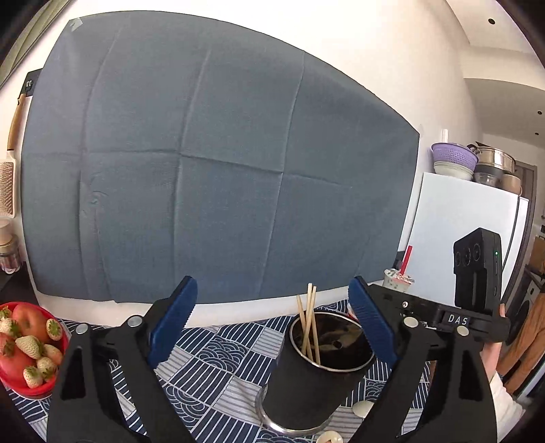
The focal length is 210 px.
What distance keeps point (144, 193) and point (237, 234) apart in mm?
196

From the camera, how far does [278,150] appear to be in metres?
0.402

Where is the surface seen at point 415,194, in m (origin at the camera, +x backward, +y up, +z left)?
(-0.708, 0.113, -0.588)

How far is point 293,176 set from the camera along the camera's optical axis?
431mm

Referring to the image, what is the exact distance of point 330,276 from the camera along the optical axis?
1.898 ft

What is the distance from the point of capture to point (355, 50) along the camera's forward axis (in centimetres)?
41.1

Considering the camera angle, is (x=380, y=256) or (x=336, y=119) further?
(x=380, y=256)

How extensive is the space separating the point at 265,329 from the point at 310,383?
0.858 feet

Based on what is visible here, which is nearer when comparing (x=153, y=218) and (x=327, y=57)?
(x=153, y=218)

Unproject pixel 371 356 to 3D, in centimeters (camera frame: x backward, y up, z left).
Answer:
(-16.3, -13.6, -10.1)

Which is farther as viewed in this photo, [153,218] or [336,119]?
[336,119]

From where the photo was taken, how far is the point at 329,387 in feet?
0.473

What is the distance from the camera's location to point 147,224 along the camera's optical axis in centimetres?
32.7

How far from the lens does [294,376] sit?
0.526 ft

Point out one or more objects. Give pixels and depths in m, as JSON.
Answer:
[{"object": "red straw", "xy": [406, 259], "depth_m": 0.463}, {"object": "black utensil cup", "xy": [308, 382], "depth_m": 0.151}, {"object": "blue patterned tablecloth", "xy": [218, 361], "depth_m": 0.285}, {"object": "blue cloth", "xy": [218, 164], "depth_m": 0.357}]

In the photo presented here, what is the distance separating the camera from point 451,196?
23.05 inches

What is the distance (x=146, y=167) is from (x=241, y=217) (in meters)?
0.202

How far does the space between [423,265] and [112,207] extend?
100.5 centimetres
